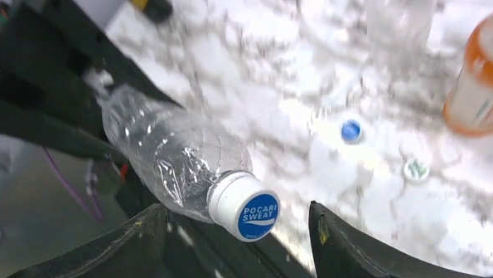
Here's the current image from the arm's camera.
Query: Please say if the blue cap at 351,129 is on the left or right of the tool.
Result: right
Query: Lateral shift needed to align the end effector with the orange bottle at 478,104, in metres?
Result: right 0.216 m
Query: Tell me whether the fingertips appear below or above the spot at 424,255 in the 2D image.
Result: above
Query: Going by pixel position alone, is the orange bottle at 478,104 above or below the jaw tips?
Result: above
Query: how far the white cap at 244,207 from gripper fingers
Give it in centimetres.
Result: approx. 0.4 cm
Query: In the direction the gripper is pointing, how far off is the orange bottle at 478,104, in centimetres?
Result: approx. 15.1 cm
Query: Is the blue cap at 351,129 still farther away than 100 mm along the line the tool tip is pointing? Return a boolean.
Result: true
